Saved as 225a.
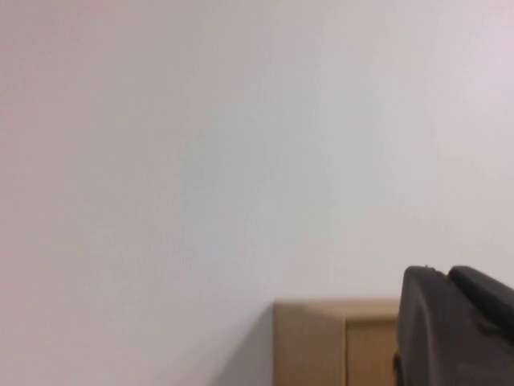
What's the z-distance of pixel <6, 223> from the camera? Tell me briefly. Approximately 40.2 centimeters.
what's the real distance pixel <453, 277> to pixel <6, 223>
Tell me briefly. Around 38.2 centimeters, point to point.
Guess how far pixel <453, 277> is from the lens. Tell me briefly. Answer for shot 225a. Depth: 11.3 centimeters.
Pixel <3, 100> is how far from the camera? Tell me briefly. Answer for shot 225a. Its depth is about 41.3 centimeters.
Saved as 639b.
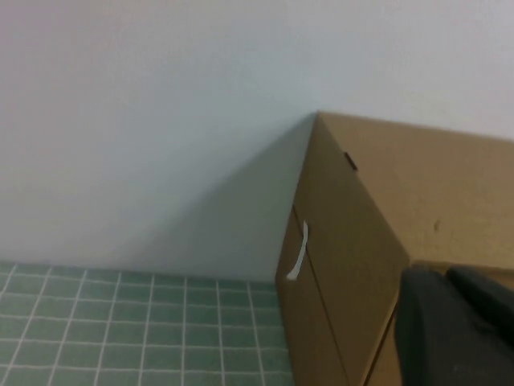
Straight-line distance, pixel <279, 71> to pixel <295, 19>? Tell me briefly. Straight line: 6.3 centimeters.
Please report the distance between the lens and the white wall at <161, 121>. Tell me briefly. Roughly 63.4 centimeters.
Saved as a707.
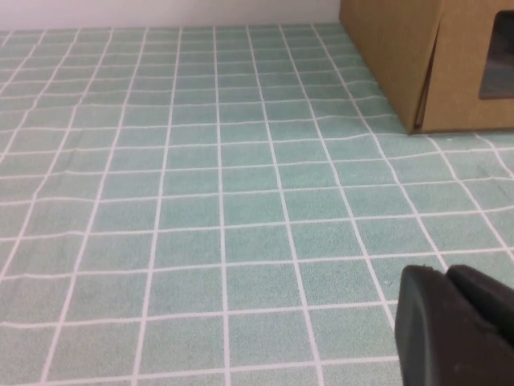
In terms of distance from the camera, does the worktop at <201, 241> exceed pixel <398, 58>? nope
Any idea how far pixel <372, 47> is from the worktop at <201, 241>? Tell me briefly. approx 35.9 centimeters
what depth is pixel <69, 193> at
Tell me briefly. I'd estimate 40.9 centimeters.
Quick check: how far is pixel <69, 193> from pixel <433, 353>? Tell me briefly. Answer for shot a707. Close to 37.8 centimeters.
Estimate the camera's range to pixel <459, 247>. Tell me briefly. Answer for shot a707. Roughly 34.8 centimeters.
